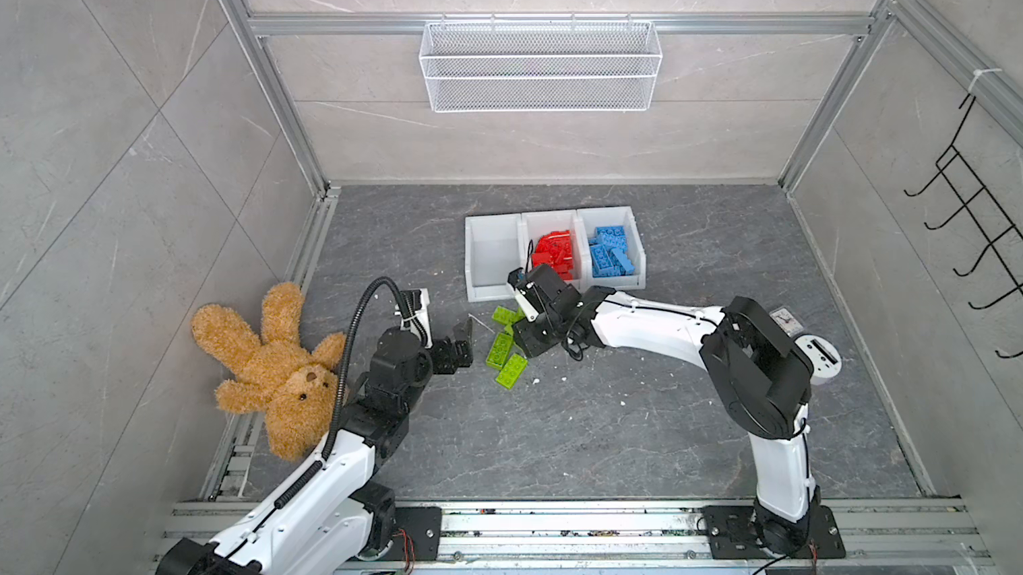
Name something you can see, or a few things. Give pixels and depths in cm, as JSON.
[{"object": "green lego brick small", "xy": [510, 376], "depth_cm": 90.8}]
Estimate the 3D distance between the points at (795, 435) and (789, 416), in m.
0.057
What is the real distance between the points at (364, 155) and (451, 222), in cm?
27.9
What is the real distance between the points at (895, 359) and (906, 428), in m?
0.124
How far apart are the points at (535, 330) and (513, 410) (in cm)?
16.5
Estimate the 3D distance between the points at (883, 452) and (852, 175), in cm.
54.2
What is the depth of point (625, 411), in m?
0.875
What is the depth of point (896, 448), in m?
0.838
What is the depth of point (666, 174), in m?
1.260
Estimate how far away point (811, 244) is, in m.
1.177
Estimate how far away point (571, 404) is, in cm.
88.3
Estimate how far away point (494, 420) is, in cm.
86.6
